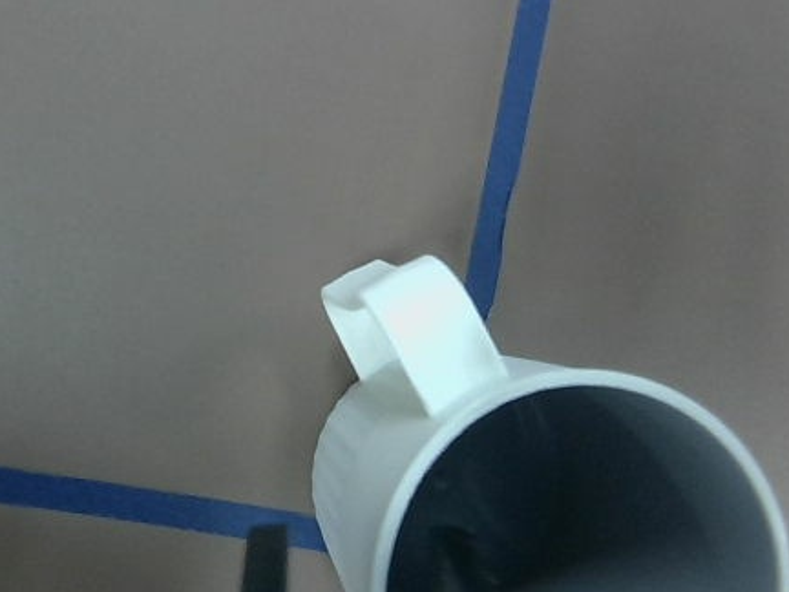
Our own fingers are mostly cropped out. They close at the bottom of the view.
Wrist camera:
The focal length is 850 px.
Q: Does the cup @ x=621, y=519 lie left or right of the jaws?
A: right
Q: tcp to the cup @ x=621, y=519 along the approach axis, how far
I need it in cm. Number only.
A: 4.9
